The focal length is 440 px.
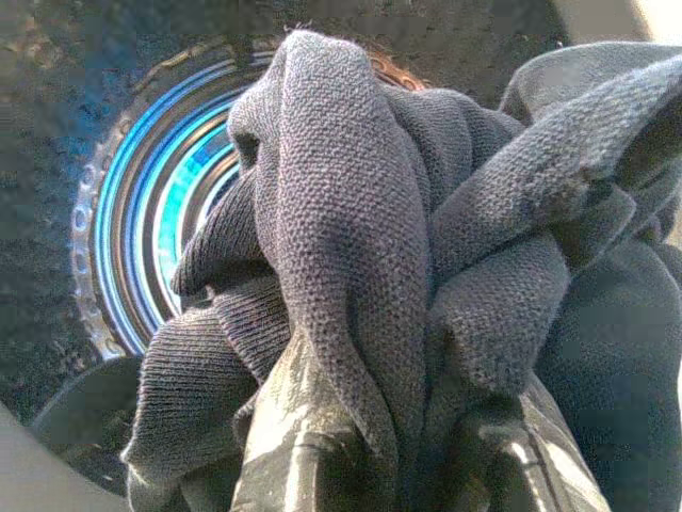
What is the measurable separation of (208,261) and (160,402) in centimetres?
3.1

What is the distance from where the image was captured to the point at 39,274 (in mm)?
495

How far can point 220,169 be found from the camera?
0.626 metres

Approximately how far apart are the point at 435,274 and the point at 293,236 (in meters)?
0.022

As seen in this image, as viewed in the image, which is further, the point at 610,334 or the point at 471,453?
the point at 610,334

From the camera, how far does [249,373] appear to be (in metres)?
0.090

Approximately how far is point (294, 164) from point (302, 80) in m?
0.015

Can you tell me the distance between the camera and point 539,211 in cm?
6.0

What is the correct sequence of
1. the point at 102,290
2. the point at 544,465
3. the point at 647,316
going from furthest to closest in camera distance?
the point at 102,290 > the point at 647,316 > the point at 544,465

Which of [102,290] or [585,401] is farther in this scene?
[102,290]

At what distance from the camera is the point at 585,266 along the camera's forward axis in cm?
7.6

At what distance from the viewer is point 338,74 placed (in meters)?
0.066

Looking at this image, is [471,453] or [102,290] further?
[102,290]

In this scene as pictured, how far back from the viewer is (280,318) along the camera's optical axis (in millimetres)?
86

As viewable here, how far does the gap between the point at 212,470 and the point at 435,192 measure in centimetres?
7.9

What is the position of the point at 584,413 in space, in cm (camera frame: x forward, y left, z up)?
(9.0, -5.0, -3.4)

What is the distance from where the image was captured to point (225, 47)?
0.581 meters

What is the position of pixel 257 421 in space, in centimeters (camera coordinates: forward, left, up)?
(6.2, 1.3, -2.4)

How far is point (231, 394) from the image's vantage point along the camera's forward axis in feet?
0.300

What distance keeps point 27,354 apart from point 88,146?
10.68 inches

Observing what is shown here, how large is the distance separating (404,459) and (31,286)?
0.549 meters

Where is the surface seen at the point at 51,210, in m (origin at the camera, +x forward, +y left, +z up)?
(0.524, 0.358, 0.052)

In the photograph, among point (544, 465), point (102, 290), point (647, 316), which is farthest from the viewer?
point (102, 290)
